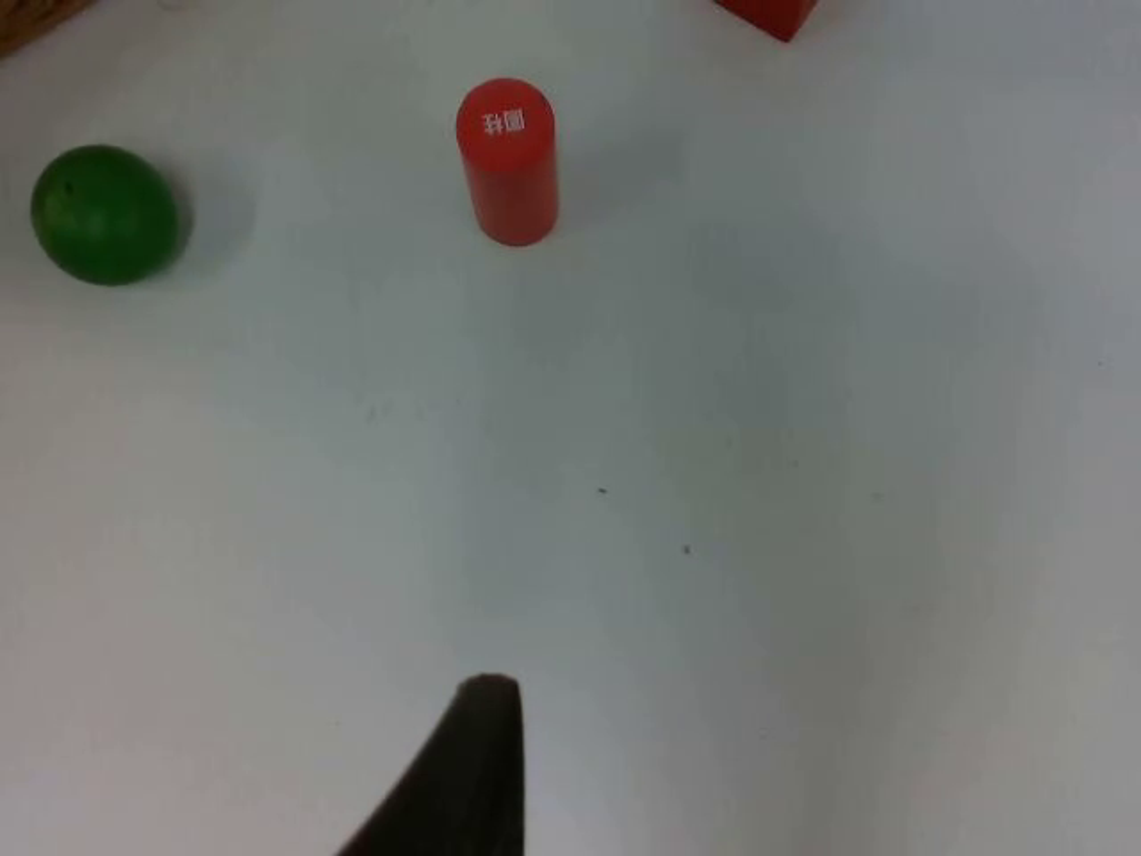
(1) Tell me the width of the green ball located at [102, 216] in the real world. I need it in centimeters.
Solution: 4.4 cm.
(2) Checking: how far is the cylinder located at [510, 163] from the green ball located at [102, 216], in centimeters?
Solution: 12.9 cm.
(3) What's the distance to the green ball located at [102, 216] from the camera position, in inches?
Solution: 13.4 in.
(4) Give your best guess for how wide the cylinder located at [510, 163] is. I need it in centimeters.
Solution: 2.9 cm.
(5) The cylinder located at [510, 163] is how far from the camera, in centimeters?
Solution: 31.9 cm.
